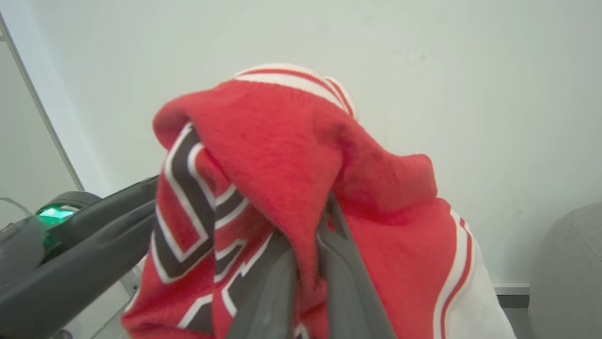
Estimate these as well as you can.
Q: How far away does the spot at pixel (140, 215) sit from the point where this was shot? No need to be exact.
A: ~12 cm
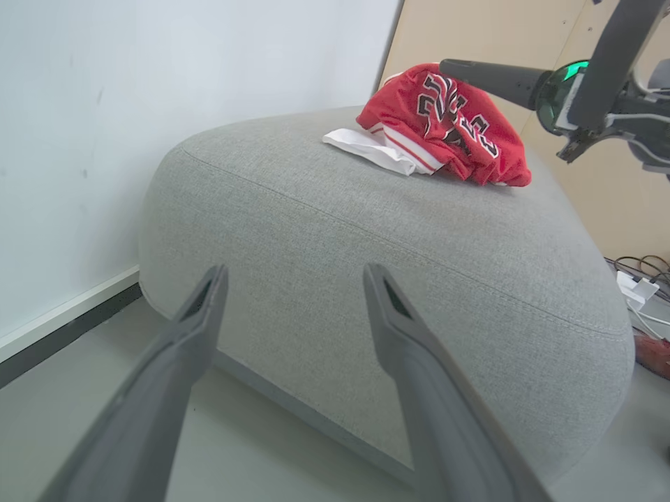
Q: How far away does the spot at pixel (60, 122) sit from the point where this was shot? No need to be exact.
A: ~33 cm
